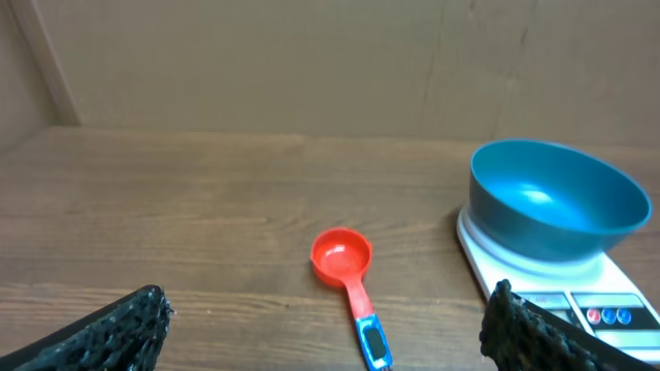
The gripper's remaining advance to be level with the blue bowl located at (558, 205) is 11 inches.
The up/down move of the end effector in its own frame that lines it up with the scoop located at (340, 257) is 6 inches down.
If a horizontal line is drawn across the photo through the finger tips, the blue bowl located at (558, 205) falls above it.
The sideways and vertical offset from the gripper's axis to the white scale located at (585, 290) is 10 inches to the right and 7 inches down.
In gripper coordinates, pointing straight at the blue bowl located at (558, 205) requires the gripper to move down.
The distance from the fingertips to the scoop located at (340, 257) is 11 inches.
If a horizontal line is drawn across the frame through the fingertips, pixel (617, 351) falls below it.
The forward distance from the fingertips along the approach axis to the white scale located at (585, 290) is 7 inches.
